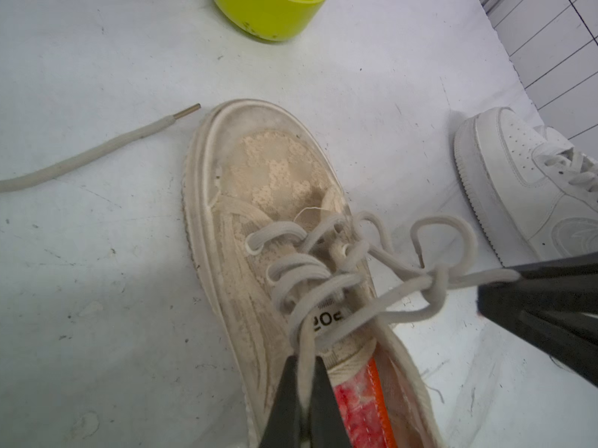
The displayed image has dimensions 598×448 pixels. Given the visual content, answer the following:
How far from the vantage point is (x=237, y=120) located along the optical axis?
0.13m

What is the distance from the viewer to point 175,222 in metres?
0.15

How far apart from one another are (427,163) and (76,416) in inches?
12.52

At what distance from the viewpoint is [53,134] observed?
0.13 meters

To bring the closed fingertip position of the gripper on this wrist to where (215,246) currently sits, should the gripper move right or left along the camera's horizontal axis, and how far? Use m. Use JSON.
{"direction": "left", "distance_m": 0.035}

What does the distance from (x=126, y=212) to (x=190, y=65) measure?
114 millimetres

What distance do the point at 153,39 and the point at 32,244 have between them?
146 millimetres

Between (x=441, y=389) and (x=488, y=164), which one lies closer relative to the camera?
(x=441, y=389)

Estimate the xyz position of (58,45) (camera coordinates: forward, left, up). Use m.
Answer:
(0.149, 0.144, 0.100)

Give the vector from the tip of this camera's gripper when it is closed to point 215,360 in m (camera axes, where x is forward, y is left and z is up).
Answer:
(0.039, 0.044, -0.018)

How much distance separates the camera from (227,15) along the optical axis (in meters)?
0.21

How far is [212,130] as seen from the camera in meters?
0.12

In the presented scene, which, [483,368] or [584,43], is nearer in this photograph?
[483,368]

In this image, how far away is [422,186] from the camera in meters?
0.26

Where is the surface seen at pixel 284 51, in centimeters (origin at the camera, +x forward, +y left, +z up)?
(23.2, 1.3, 14.9)

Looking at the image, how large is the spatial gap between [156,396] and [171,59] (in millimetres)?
197

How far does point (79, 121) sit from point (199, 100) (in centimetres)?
7.0

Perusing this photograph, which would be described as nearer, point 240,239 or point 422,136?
point 240,239

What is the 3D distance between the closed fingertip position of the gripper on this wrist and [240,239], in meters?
0.05

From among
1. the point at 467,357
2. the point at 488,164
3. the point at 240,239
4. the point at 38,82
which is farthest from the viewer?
the point at 488,164

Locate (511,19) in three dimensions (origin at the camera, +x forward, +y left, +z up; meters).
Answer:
(0.553, -0.465, 0.421)

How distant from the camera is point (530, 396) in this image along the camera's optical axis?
226 millimetres

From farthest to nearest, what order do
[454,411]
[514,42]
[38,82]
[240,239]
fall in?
[514,42]
[454,411]
[38,82]
[240,239]

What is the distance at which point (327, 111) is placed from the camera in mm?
231

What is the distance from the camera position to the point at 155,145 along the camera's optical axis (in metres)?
0.15

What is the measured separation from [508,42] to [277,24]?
0.64 meters

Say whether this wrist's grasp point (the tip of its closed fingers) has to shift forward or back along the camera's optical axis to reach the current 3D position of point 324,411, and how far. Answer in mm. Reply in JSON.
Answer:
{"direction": "back", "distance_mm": 28}
